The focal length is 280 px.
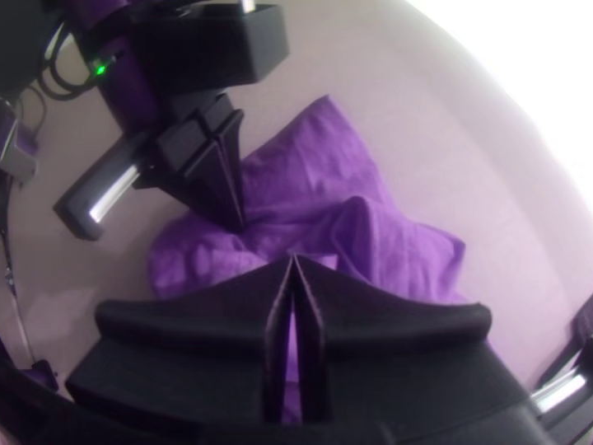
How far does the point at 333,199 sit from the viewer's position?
7.22 inches

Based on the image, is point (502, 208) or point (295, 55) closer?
point (502, 208)

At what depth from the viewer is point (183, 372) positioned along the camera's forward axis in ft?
0.115

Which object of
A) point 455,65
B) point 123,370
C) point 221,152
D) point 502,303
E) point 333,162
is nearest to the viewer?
point 123,370

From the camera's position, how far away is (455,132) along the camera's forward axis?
0.266 m

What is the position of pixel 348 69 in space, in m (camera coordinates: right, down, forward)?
(0.062, -0.178, 0.295)

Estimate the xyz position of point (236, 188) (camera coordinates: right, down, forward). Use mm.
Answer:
(-38, -21, 178)

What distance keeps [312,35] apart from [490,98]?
251mm

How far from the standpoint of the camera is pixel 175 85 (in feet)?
0.356

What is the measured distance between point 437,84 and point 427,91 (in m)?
0.022

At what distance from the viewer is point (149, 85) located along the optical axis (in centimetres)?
10.9

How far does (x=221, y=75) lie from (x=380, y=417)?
120 mm

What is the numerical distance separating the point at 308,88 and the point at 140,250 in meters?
0.252

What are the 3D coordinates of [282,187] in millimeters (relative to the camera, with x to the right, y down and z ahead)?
(-9, -23, 186)

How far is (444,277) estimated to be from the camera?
163mm

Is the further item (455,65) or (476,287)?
(455,65)

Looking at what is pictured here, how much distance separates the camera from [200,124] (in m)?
0.143

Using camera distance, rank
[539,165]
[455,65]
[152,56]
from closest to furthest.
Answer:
[152,56] < [539,165] < [455,65]

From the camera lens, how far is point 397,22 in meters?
0.314

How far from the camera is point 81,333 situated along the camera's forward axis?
0.238 metres

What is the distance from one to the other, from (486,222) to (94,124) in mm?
502

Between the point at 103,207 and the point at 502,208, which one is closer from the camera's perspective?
the point at 103,207

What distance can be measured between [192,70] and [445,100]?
0.961 feet
